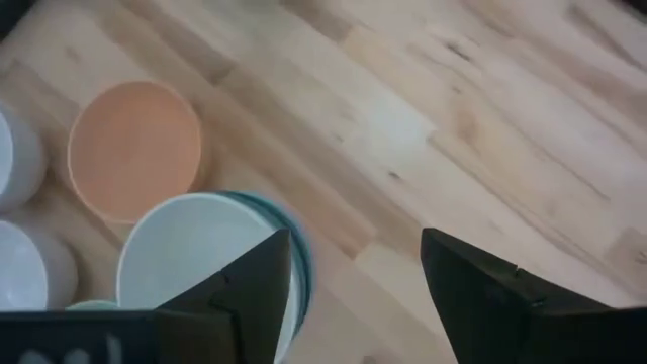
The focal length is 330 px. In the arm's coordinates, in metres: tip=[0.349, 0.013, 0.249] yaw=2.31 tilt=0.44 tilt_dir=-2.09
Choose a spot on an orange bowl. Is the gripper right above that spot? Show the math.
Orange bowl: pixel (134, 149)
Going straight down, the gripper lands at: (366, 214)
Error right in the picture ≈ -0.271 m
Error up in the picture ≈ 0.075 m
Picture right, in the arm's axes = (cos(yaw), sin(yaw)) = (cos(2.31), sin(2.31)) = (-0.674, 0.739)
Picture up, in the arm's axes = (-sin(yaw), cos(yaw)) = (-0.739, -0.674)
Move = error right × picture right + error up × picture up = -0.271 × (-0.674, 0.739) + 0.075 × (-0.739, -0.674) = (0.127, -0.251) m
New position = tip + move = (0.349, 0.013) + (0.127, -0.251) = (0.476, -0.238) m
Distance to move = √(0.127² + (-0.251)²) = 0.281 m
Lined up (within 0.02 m)? 0.281 ≥ 0.02, so no
